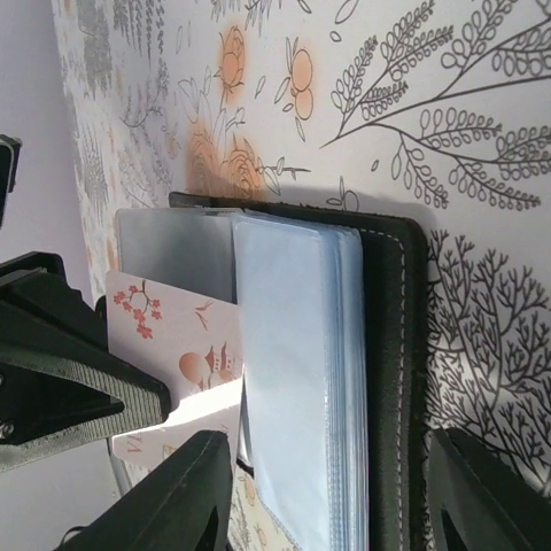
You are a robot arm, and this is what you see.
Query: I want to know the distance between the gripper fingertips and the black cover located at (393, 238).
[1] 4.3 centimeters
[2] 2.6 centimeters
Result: 1
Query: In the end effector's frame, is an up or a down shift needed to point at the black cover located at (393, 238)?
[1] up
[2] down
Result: 1
